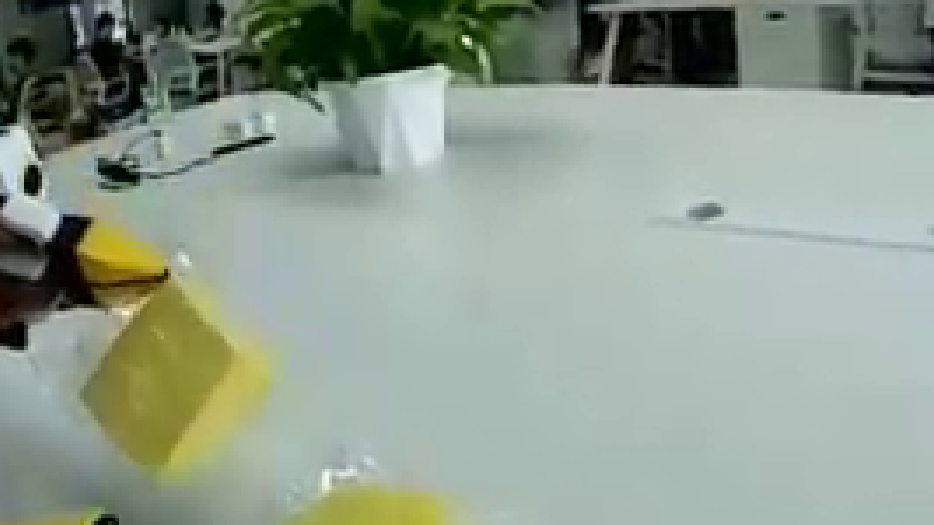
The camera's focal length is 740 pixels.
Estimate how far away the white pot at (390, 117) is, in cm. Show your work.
True size ≈ 13.6 cm
Opposite edges: (342, 132), (445, 113)
Size in the image = √((445 - 342)² + (132 - 113)²) = 105 px
Depth = focal length · true size / size in the image = 740 · 13.6 / 105 = 95.8 cm
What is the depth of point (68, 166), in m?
1.34
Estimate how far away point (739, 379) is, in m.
0.41
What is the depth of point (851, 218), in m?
0.62
